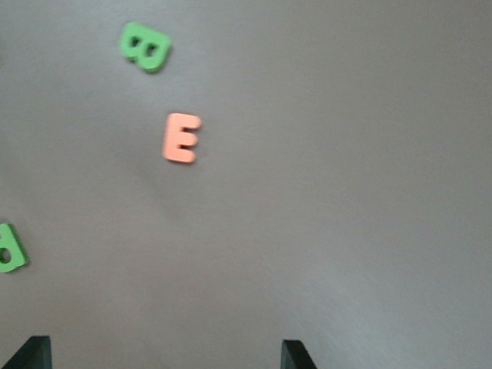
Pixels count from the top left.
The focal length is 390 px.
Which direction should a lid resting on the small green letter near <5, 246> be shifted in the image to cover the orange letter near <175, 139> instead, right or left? right
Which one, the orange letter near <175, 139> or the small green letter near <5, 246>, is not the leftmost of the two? the orange letter
